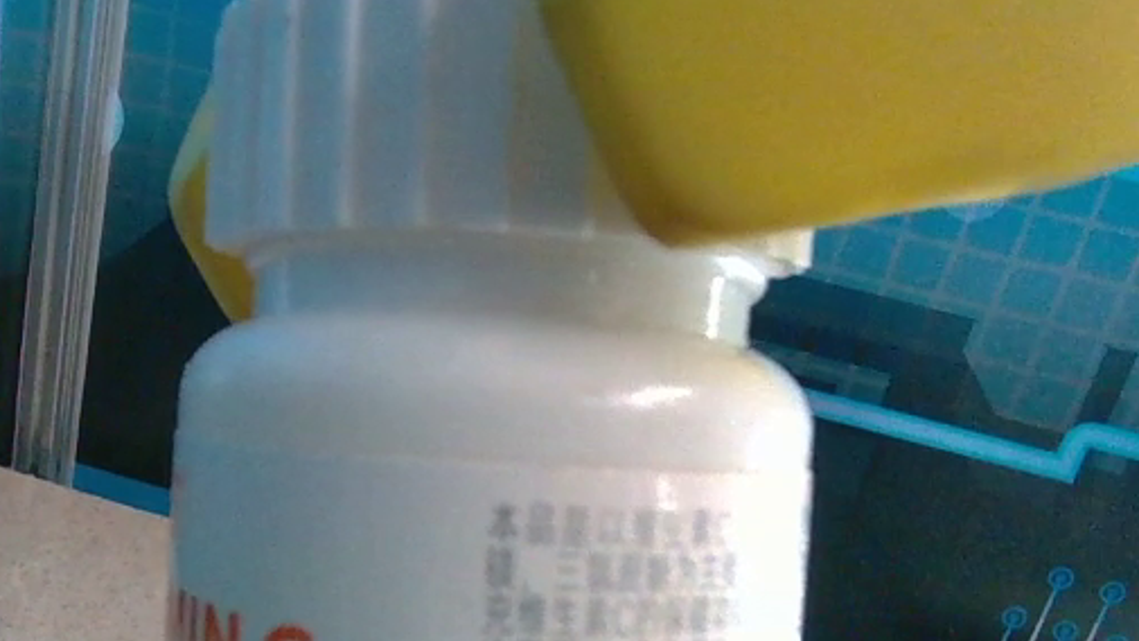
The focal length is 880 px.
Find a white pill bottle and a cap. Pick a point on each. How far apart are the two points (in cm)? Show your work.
White pill bottle: pixel (486, 621), depth ≈ 4.6 cm
Cap: pixel (398, 89), depth ≈ 4.7 cm
Gap in the image plane ≈ 2.9 cm
Depth gap = 4.7 - 4.6 = 0.1 cm
Distance = sqrt(gap in the image plane^2 + depth gap^2) = sqrt(2.9^2 + 0.1^2) = 2.9 cm
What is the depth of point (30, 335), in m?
0.72
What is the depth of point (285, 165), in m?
0.05
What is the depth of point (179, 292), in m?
0.72
